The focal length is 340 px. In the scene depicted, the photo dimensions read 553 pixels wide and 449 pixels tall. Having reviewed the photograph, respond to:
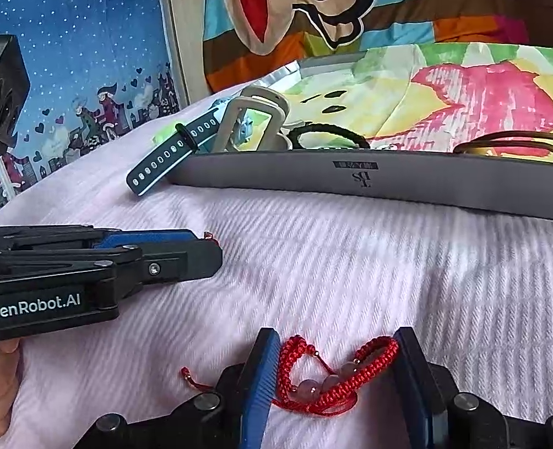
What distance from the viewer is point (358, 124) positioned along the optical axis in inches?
10.25

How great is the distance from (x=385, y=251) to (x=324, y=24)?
1.328m

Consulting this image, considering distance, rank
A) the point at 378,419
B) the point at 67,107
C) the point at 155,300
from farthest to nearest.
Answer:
the point at 67,107 > the point at 155,300 > the point at 378,419

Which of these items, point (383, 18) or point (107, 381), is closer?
point (107, 381)

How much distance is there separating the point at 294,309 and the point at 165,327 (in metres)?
0.057

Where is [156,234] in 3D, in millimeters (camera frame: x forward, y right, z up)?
(166, -62, -4)

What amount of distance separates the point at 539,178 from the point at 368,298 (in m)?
0.091

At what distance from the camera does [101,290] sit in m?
0.100

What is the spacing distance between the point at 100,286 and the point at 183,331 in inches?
1.68

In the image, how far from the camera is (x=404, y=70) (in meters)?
0.321

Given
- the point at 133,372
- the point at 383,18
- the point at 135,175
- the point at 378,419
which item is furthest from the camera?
the point at 383,18

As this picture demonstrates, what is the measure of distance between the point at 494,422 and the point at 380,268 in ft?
0.260

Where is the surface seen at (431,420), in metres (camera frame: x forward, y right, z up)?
(0.061, 0.034, -0.044)

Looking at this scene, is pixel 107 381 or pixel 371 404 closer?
pixel 371 404

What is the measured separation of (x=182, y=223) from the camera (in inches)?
7.90

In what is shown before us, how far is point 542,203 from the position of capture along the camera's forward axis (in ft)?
0.380

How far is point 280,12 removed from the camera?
1163 mm

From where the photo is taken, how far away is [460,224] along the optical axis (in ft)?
0.439

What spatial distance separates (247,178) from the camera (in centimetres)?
21.1

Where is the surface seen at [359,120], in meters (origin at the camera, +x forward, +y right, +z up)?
(0.266, 0.067, 0.087)

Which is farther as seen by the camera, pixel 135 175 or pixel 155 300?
pixel 135 175

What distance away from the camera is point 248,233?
172 millimetres

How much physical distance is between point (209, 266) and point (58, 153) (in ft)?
2.943
